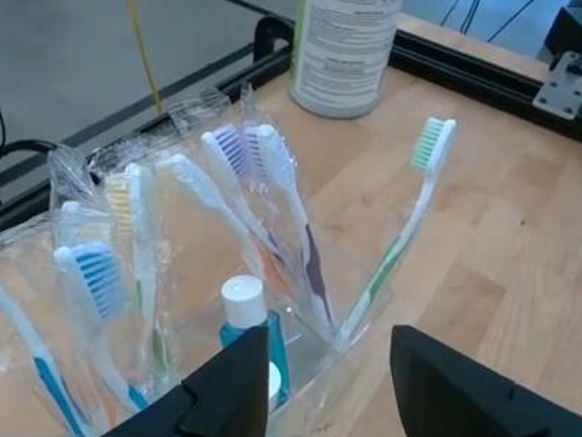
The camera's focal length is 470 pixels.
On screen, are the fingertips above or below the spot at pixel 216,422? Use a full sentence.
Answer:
The fingertips appear above the spot at pixel 216,422 in the photo.
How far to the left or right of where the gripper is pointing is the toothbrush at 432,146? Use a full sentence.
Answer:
The sideways correction needed to align the end effector with the toothbrush at 432,146 is 66 mm right.
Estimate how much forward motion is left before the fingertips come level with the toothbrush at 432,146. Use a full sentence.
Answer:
In the pointing direction, the distance still to close between the jaws and the toothbrush at 432,146 is 151 mm.
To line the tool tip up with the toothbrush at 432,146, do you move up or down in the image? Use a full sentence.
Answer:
Seen from the hand camera, aiming at the toothbrush at 432,146 calls for a shift up.
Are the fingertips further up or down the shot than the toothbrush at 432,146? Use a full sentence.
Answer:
The fingertips are further down in the shot.
